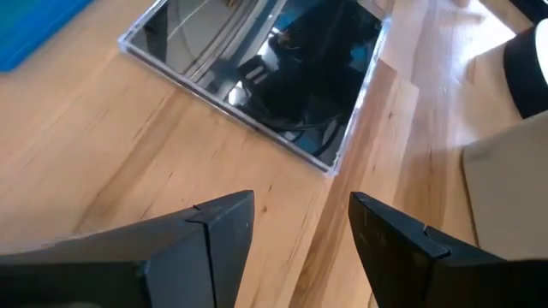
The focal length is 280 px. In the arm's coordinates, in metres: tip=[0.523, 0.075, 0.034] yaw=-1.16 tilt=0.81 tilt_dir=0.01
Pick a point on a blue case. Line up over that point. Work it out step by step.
Blue case: pixel (32, 18)
Spot straight below the gripper: (274, 213)
Offset right in the image: about -0.114 m
Offset up in the image: about 0.072 m
Image right, in the arm's axes = (cos(yaw), sin(yaw)) = (cos(-1.16), sin(-1.16)) = (0.399, -0.917)
Image up, in the arm's axes = (-sin(yaw), cos(yaw)) = (0.917, 0.399)
Move = offset right * image right + offset up * image up = -0.114 * (0.399, -0.917) + 0.072 * (0.917, 0.399) = (0.021, 0.133) m
New position = tip + move = (0.523, 0.075) + (0.021, 0.133) = (0.544, 0.208) m
Distance to move = sqrt(0.021^2 + 0.133^2) = 0.135 m
Lined up before moving (within 0.02 m)? 0.135 >= 0.02, so no
